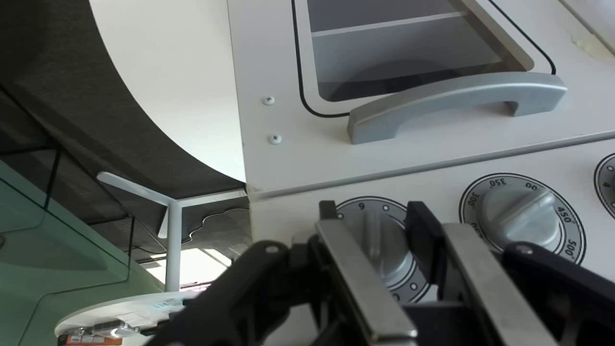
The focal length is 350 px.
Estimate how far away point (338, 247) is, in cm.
10.9
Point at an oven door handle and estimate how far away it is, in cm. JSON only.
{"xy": [456, 105], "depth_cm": 19.4}
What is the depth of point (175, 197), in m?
2.205
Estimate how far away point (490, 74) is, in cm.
19.2
